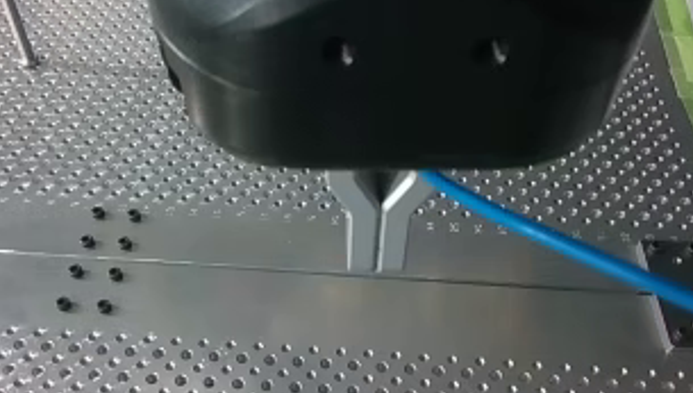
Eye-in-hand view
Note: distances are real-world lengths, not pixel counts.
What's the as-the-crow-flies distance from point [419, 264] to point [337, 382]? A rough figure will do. ~12 cm.
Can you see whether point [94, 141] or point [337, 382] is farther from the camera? Point [94, 141].
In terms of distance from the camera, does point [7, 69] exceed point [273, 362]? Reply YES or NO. YES.
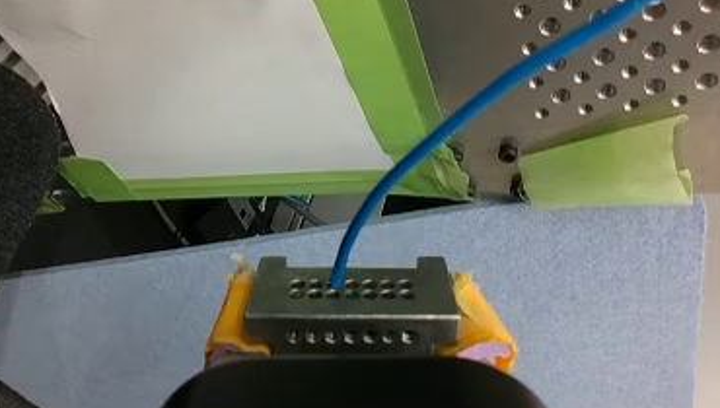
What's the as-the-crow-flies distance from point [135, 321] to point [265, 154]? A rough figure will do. ~20 cm.
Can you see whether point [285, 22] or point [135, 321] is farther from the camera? Point [135, 321].
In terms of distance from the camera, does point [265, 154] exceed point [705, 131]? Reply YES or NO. YES.
